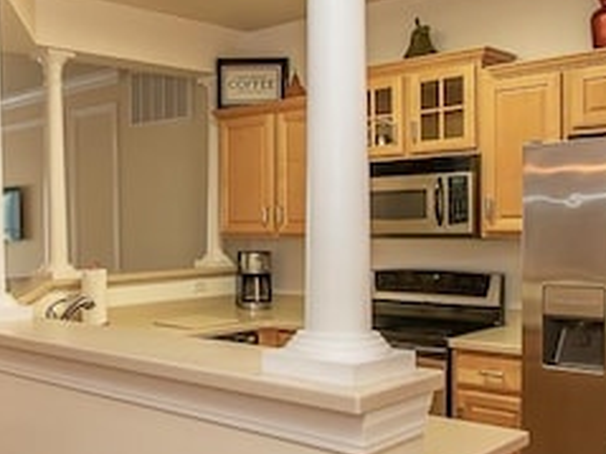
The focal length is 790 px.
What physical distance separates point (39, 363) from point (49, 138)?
2241 mm

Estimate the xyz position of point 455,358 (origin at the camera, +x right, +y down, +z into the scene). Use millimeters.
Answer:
(635, 588, 3704)

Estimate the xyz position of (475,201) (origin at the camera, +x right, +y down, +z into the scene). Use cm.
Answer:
(76, -11, 400)

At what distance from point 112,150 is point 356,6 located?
4510 mm

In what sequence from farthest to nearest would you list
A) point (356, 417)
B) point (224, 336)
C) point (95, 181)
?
point (95, 181) > point (224, 336) > point (356, 417)

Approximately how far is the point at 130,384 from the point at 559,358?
2.07 meters

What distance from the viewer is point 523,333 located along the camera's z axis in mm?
3336

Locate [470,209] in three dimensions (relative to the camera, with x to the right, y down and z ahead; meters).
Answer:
(0.74, -0.08, 4.00)

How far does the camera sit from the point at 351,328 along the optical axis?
4.83 ft

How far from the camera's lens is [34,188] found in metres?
6.64

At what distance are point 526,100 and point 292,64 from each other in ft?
5.02

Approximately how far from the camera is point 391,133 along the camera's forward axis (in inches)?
164

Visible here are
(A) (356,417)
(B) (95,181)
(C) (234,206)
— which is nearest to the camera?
(A) (356,417)

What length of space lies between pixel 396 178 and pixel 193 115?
1.67 metres

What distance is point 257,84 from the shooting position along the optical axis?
15.7 feet

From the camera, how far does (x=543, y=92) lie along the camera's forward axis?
3.80 metres

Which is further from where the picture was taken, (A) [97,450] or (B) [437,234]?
(B) [437,234]

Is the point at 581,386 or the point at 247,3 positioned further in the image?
the point at 247,3

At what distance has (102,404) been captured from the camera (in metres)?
1.78

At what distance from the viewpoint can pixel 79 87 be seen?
6026mm

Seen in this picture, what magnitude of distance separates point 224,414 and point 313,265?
1.11 feet

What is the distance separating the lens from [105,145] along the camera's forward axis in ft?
19.2

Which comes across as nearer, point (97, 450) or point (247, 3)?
point (97, 450)
